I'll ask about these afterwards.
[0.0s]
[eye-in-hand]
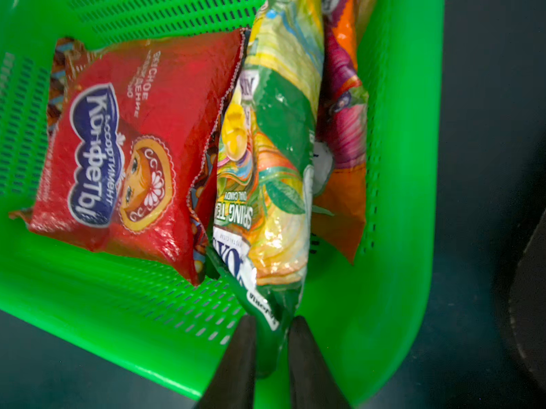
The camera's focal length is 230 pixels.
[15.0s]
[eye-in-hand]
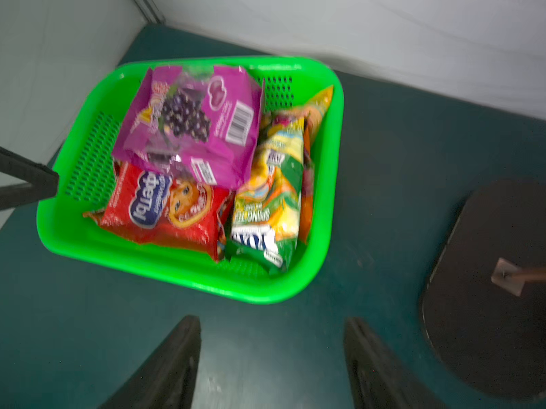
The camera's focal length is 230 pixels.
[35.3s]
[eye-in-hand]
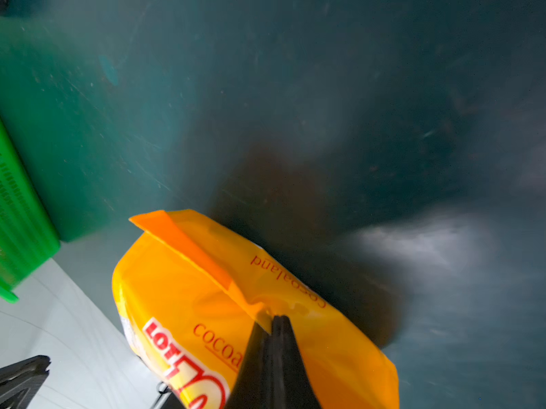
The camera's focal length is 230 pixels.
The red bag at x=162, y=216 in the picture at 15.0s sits 0.307 m from the camera.
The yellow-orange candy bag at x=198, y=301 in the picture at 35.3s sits 0.092 m from the camera.
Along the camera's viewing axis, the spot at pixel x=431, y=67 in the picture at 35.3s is 0.063 m out.
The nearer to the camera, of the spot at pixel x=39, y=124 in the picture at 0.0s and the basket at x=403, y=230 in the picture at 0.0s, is the basket at x=403, y=230 in the picture at 0.0s.
